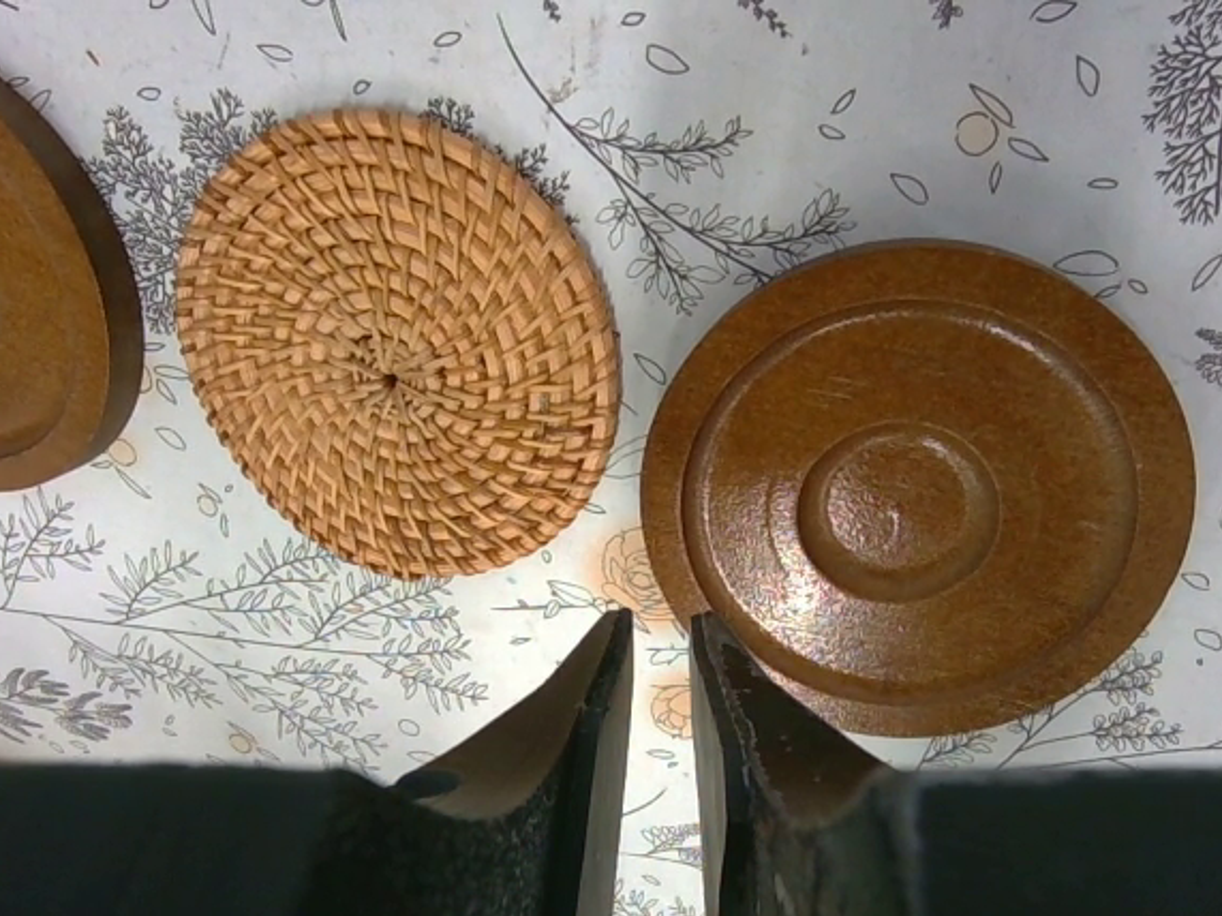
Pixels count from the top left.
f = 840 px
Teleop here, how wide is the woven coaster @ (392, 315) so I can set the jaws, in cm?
10.5
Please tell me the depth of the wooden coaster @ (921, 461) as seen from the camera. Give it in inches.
6.7
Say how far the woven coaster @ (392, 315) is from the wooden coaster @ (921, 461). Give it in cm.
11.7
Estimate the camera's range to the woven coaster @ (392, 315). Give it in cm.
18.2
